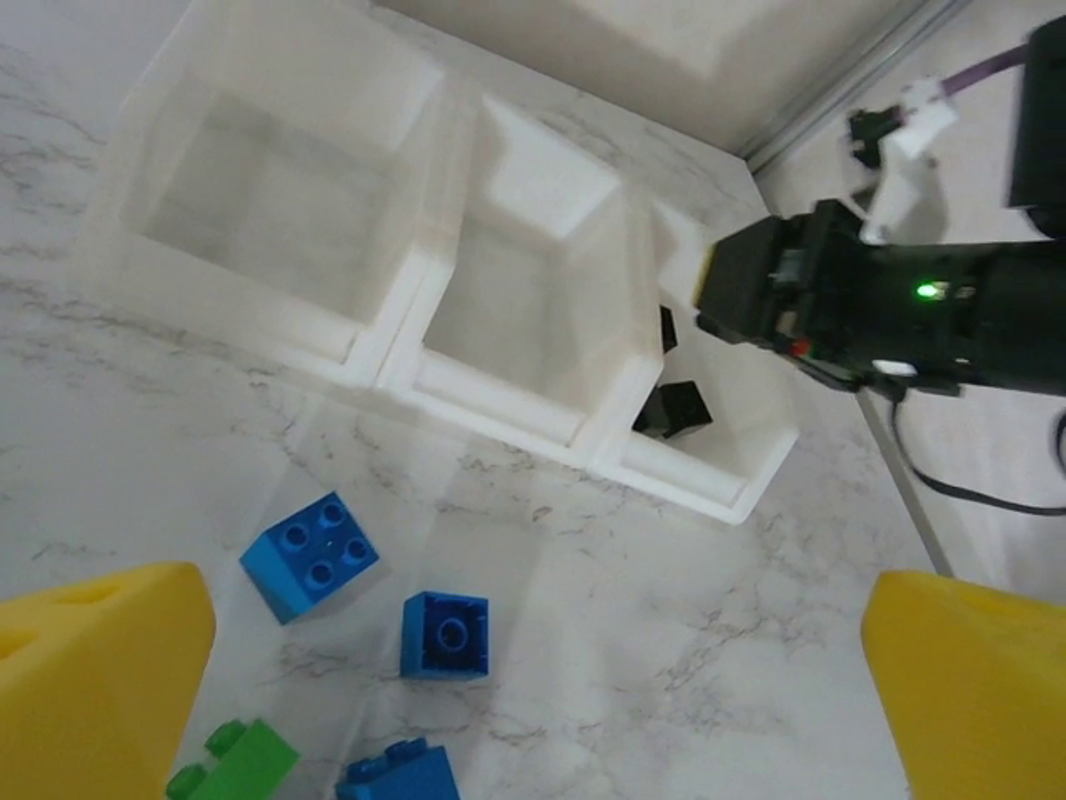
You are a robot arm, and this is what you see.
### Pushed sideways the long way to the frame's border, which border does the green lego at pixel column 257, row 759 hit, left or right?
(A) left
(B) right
B

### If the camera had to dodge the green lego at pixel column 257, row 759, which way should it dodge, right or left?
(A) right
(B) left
A

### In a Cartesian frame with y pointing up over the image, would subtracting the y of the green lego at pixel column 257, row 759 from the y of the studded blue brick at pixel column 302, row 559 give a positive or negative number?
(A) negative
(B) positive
B

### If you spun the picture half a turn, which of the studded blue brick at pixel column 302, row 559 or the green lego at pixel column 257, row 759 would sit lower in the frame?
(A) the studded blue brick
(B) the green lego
A

